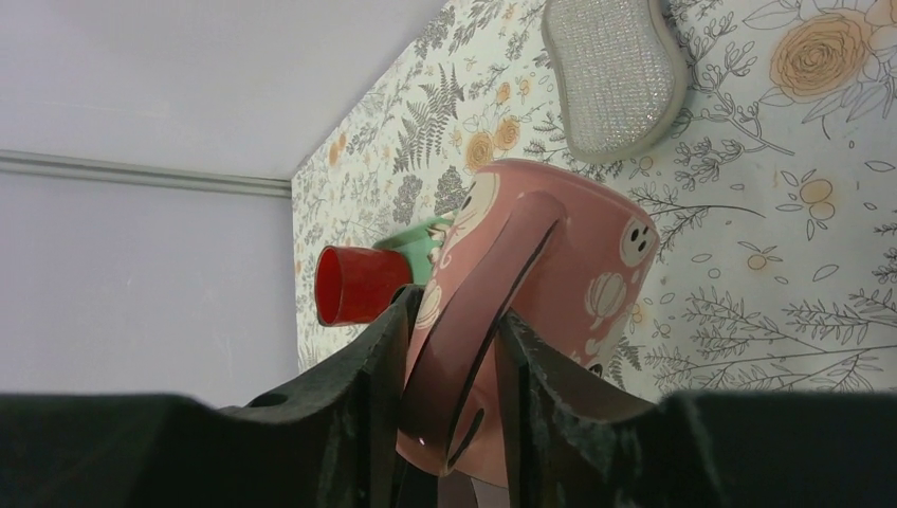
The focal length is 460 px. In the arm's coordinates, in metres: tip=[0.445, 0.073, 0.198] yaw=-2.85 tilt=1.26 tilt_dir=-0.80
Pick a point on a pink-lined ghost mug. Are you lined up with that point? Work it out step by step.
Pink-lined ghost mug: at (549, 248)
Going straight down, the gripper lands at: (722, 316)
Gap right in the image ≈ 0.018 m (measured in the arm's xy plane; from this camera angle, the point appears left of the landing spot)
Gap up in the image ≈ 0.022 m
Image right, in the arm's axes = (cos(yaw), sin(yaw)) = (cos(-2.85), sin(-2.85)) = (-0.958, -0.287)
Image up, in the arm's axes = (-sin(yaw), cos(yaw)) = (0.287, -0.958)
Move = gap right * image right + gap up * image up = 0.018 * (-0.958, -0.287) + 0.022 * (0.287, -0.958) = (-0.011, -0.026) m
Target = tip + move = (0.445, 0.073) + (-0.011, -0.026) = (0.434, 0.047) m
Distance to move = sqrt((-0.011)^2 + (-0.026)^2) = 0.028 m
Lined up (within 0.02 m)? 0.028 >= 0.02, so no
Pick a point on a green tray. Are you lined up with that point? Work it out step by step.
Green tray: at (413, 242)
Going straight down, the gripper lands at: (722, 316)
Gap right in the image ≈ -0.324 m
Gap up in the image ≈ 0.087 m
Image right, in the arm's axes = (cos(yaw), sin(yaw)) = (cos(-2.85), sin(-2.85)) = (-0.958, -0.287)
Image up, in the arm's axes = (-sin(yaw), cos(yaw)) = (0.287, -0.958)
Move = gap right * image right + gap up * image up = -0.324 * (-0.958, -0.287) + 0.087 * (0.287, -0.958) = (0.335, 0.010) m
Target = tip + move = (0.445, 0.073) + (0.335, 0.010) = (0.780, 0.083) m
Distance to move = sqrt(0.335^2 + 0.010^2) = 0.335 m
Lined up (within 0.02 m)? 0.335 >= 0.02, so no
